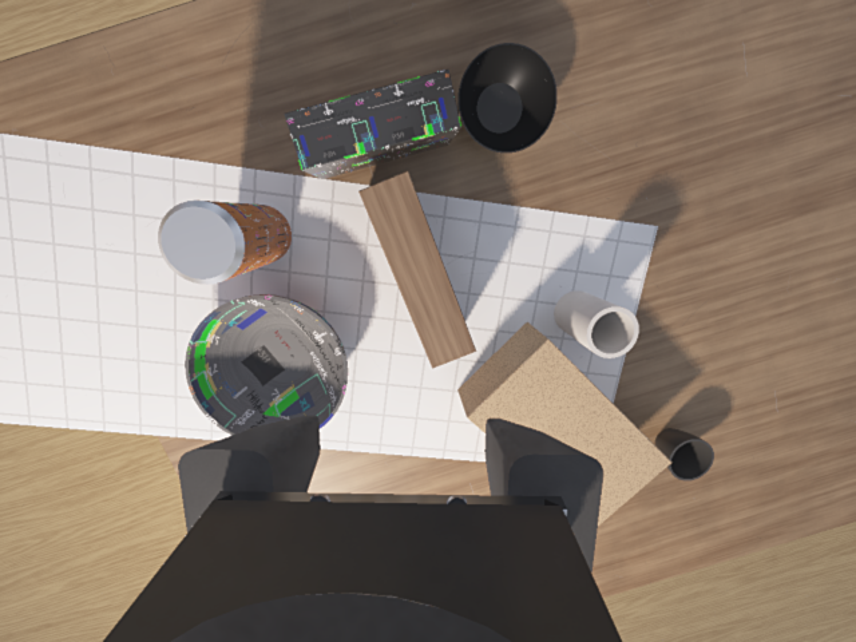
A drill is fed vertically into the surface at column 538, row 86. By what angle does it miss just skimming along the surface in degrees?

~35 deg

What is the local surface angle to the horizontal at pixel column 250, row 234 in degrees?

~90 deg

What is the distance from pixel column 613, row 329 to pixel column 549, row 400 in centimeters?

~8.9cm

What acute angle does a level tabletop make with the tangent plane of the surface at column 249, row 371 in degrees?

~32 deg

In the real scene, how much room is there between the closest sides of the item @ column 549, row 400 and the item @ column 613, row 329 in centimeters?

~1.9cm

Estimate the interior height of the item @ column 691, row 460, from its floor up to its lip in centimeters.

~3.7cm

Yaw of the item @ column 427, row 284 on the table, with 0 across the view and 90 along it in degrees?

~69 deg

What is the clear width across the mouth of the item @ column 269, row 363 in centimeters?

~13.4cm

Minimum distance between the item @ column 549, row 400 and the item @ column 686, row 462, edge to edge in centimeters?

~1.7cm

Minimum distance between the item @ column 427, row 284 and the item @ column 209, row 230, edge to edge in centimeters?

~7.5cm

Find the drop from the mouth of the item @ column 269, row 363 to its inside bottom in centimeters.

~5.0cm

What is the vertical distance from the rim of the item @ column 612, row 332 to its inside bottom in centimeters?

~7.5cm

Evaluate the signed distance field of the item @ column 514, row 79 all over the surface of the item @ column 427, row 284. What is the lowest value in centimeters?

~6.2cm

